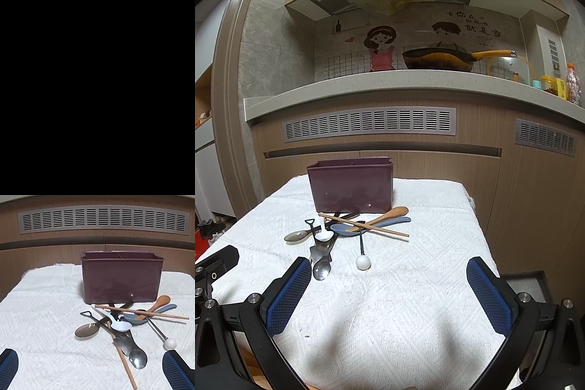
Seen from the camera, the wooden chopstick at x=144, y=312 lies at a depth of 35.1 cm.
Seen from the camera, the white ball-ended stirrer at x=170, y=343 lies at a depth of 26.6 cm.
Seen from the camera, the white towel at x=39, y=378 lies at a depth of 22.1 cm.
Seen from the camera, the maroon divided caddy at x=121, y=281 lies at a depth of 37.8 cm.
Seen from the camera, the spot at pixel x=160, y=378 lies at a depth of 21.9 cm.
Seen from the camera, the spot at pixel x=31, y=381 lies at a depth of 21.5 cm.
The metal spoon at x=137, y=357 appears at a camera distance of 25.6 cm.
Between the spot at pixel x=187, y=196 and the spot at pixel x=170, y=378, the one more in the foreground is the spot at pixel x=170, y=378.
